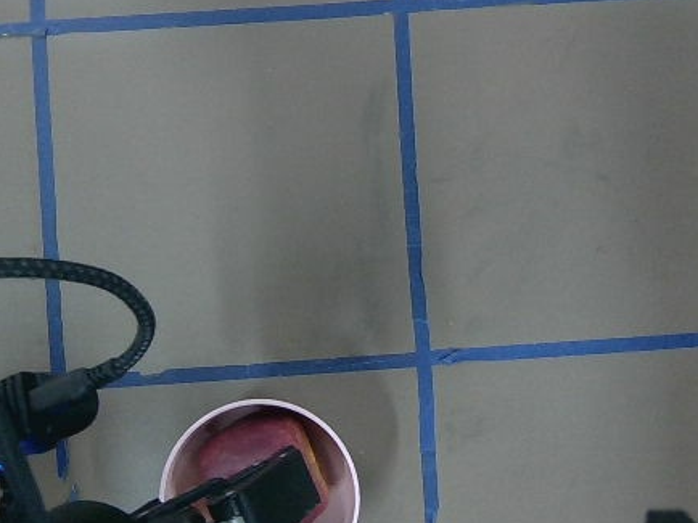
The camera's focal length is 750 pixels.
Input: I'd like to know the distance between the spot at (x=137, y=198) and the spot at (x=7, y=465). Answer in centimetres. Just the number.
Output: 25.1
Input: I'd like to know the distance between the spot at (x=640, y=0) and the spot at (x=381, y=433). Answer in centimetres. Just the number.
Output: 33.8
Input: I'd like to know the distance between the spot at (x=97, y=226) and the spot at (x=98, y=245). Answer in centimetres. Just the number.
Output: 1.3
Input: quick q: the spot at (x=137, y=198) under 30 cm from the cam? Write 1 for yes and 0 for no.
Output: 0
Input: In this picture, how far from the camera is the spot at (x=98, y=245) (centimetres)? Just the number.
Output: 49.8
